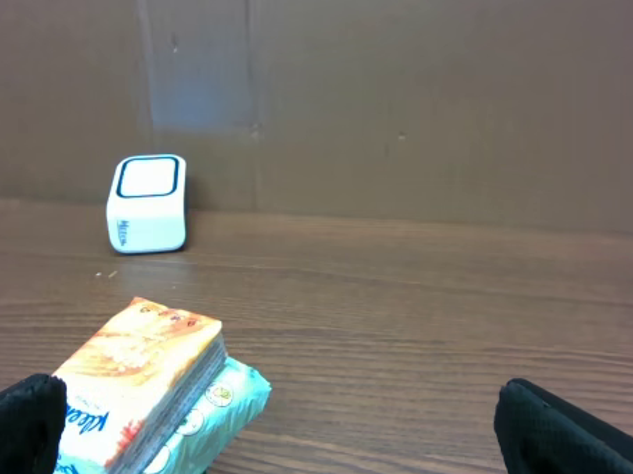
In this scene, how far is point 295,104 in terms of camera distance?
1.894 ft

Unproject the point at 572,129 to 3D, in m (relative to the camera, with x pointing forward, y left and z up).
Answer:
(0.548, -0.299, 0.126)

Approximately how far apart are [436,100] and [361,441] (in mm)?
407

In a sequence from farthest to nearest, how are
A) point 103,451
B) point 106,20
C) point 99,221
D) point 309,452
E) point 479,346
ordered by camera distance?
1. point 99,221
2. point 106,20
3. point 479,346
4. point 309,452
5. point 103,451

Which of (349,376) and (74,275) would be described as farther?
(74,275)

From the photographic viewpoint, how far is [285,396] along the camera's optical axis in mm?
338

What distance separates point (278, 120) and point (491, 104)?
0.852 feet

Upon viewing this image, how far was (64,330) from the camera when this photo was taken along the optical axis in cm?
39.8

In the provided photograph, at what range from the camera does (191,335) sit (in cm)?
19.1

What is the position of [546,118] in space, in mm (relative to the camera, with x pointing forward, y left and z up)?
(547, -268, 139)

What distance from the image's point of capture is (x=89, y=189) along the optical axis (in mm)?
674

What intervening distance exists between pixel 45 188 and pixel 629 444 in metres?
0.787

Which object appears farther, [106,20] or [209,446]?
[106,20]

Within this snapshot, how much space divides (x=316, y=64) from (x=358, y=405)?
0.402 m

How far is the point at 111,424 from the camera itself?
0.157 m

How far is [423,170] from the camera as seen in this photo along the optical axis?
592 mm

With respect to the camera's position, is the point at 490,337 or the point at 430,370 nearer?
the point at 430,370

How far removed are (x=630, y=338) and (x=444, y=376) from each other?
0.589 ft

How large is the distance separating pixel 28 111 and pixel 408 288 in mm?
594

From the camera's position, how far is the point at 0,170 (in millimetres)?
682

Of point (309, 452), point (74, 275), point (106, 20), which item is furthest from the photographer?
point (106, 20)

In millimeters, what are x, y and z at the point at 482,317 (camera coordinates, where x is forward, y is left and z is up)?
(434, -154, -75)

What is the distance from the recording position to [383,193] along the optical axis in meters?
0.612
